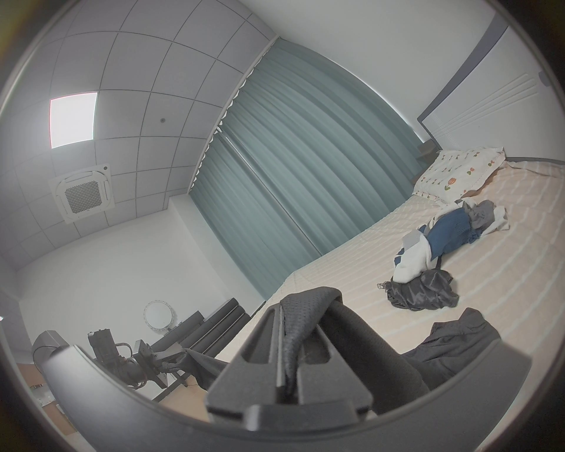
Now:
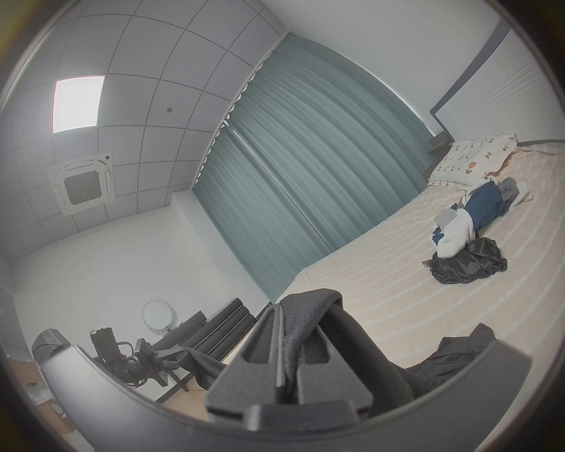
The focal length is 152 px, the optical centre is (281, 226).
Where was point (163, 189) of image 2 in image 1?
[161, 194]
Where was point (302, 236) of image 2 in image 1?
[293, 240]
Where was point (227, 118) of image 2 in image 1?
[220, 125]
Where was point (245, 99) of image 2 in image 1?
[237, 105]
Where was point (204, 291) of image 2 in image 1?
[201, 292]
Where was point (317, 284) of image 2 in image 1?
[300, 289]
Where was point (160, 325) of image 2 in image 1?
[160, 325]
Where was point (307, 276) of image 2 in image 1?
[294, 280]
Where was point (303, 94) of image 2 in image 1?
[292, 101]
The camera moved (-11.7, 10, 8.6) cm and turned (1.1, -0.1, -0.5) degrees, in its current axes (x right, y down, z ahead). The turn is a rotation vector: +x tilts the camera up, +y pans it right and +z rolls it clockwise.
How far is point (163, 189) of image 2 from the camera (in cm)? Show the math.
In image 1: (161, 194)
Lens distortion: too large to triangulate
Depth by eye: about 239.0 cm
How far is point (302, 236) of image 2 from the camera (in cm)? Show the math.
In image 1: (293, 240)
Lens distortion: small
With the camera's turn undone = (293, 240) rotated by (-1.1, 0.1, 0.5) degrees = (293, 243)
Shift in x = 293 - 302 = -9 px, too small to triangulate
Depth by eye: about 203.0 cm
